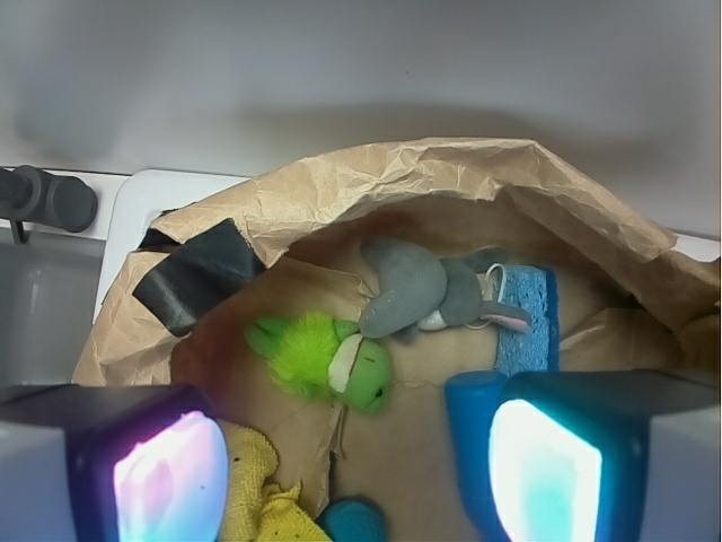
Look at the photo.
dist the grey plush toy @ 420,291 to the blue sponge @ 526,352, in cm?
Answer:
6
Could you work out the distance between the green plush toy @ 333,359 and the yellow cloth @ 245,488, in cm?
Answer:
8
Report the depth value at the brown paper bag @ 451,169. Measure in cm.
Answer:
13
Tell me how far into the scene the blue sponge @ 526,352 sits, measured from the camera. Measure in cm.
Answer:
17
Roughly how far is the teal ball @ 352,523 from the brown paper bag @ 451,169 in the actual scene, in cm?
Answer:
17
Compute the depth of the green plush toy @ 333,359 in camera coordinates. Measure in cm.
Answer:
18
